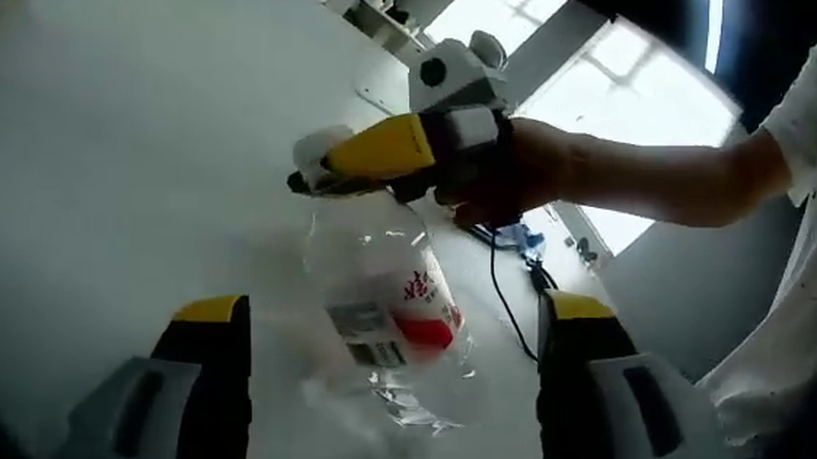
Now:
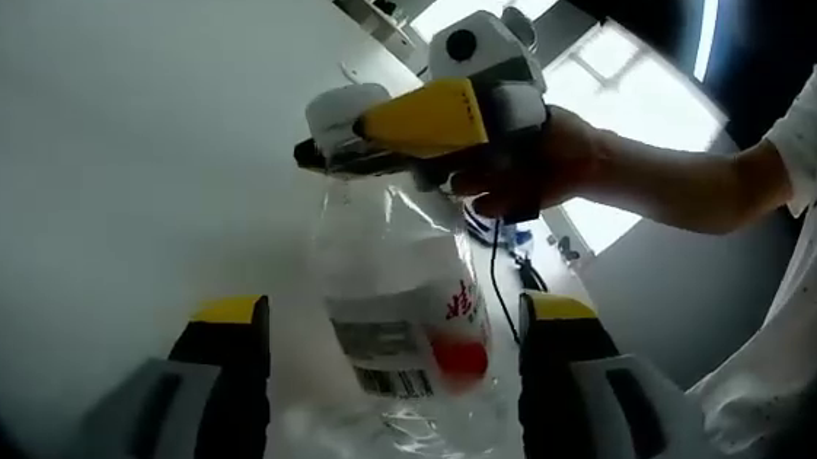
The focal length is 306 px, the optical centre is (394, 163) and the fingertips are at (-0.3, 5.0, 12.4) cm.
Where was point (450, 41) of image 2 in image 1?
[423, 69]
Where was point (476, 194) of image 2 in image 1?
[456, 204]
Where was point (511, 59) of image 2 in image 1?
[475, 82]
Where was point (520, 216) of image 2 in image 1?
[503, 221]
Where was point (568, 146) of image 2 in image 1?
[536, 153]
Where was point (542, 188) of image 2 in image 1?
[520, 194]
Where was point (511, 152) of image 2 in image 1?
[476, 164]
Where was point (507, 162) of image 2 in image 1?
[473, 173]
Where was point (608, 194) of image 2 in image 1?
[587, 195]
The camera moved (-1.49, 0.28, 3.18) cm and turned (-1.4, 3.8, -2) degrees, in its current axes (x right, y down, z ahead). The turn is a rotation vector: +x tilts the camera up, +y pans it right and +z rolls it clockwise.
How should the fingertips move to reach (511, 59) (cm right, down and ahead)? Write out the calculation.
Match in image 1: (475, 82)
Lens distortion: too large to triangulate
Depth ≈ 17.5 cm
Right of the camera ≈ 7.4 cm
Down from the camera ≈ -6.5 cm
Offset = (right, down, depth) - fingertips = (7.4, -6.5, 17.5) - (-0.3, 5.0, 12.4) = (7.7, -11.5, 5.1) cm
If I closed now, would that point be between the fingertips? no
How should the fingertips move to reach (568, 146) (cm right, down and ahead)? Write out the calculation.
Match in image 1: (536, 153)
Lens distortion: too large to triangulate
Depth ≈ 18.0 cm
Right of the camera ≈ 11.6 cm
Down from the camera ≈ -1.1 cm
Offset = (right, down, depth) - fingertips = (11.6, -1.1, 18.0) - (-0.3, 5.0, 12.4) = (11.9, -6.1, 5.6) cm
If I closed now, would that point be between the fingertips? no
